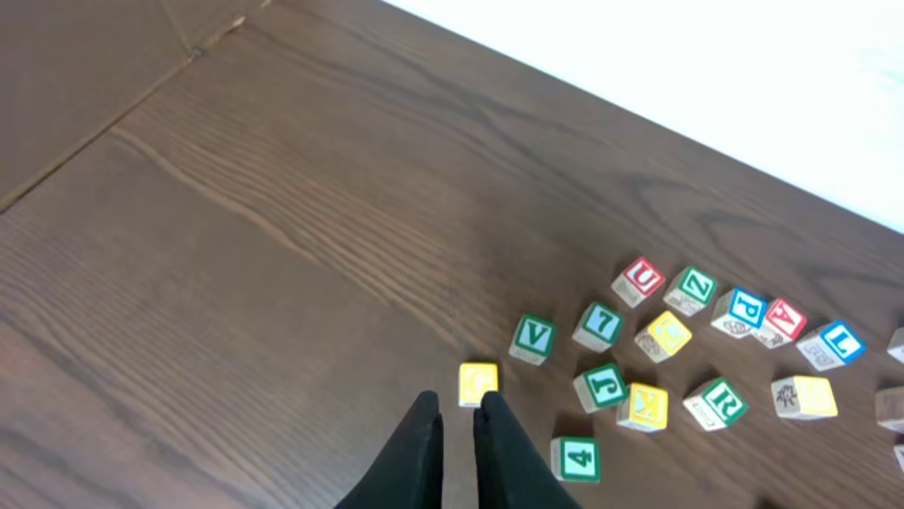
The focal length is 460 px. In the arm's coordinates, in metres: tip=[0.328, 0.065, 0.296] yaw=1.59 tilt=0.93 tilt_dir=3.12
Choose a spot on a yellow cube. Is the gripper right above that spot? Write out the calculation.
Yellow cube: pixel (478, 373)
Going straight down, the gripper lands at: (425, 470)
Gap right in the picture ≈ 0.038 m
Gap up in the picture ≈ 0.071 m
Picture right, in the arm's axes = (cos(yaw), sin(yaw)) = (cos(1.59), sin(1.59)) = (-0.019, 1.000)
Picture up, in the arm's axes = (-sin(yaw), cos(yaw)) = (-1.000, -0.019)
Move = gap right · picture right + gap up · picture up = 0.038 · (-0.019, 1.000) + 0.071 · (-1.000, -0.019) = (-0.072, 0.037) m
Goal = tip + move = (0.328, 0.065) + (-0.072, 0.037) = (0.256, 0.102) m
Distance to move = √((-0.072)² + 0.037²) = 0.081 m
Lined up (within 0.02 m)? 0.081 ≥ 0.02, so no
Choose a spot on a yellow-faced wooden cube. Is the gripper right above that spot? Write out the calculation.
Yellow-faced wooden cube: pixel (664, 337)
Going straight down, the gripper lands at: (425, 470)
Gap right in the picture ≈ 0.201 m
Gap up in the picture ≈ 0.106 m
Picture right, in the arm's axes = (cos(yaw), sin(yaw)) = (cos(1.59), sin(1.59)) = (-0.019, 1.000)
Picture up, in the arm's axes = (-sin(yaw), cos(yaw)) = (-1.000, -0.019)
Move = gap right · picture right + gap up · picture up = 0.201 · (-0.019, 1.000) + 0.106 · (-1.000, -0.019) = (-0.110, 0.199) m
Goal = tip + move = (0.328, 0.065) + (-0.110, 0.199) = (0.218, 0.264) m
Distance to move = √((-0.110)² + 0.199²) = 0.227 m
Lined up (within 0.02 m)? 0.227 ≥ 0.02, so no
